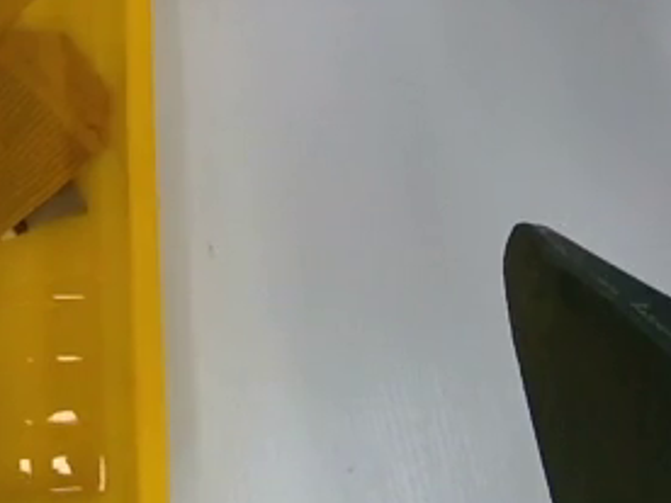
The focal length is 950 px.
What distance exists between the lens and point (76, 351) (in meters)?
0.421

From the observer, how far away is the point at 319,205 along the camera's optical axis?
478 millimetres

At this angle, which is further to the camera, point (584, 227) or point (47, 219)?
point (584, 227)

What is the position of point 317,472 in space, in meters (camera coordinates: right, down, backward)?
(-0.010, 0.100, -0.453)

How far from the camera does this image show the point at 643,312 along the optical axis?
0.110 m

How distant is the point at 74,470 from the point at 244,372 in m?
0.088

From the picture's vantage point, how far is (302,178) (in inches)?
18.82

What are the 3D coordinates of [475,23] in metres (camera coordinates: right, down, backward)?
(0.077, -0.127, -0.529)

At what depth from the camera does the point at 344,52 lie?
499mm

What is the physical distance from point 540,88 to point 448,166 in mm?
76

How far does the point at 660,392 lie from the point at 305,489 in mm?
364

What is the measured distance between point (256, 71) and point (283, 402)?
0.164 meters

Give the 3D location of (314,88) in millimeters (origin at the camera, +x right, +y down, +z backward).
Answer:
(-11, -85, -490)

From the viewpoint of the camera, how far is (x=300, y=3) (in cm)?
49.7

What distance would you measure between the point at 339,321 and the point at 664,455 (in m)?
0.370

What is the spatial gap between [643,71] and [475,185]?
134 millimetres

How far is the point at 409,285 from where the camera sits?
485 millimetres

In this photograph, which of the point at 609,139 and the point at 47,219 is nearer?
the point at 47,219

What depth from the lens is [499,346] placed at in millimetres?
495

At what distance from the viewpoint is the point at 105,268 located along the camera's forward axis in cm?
42.6
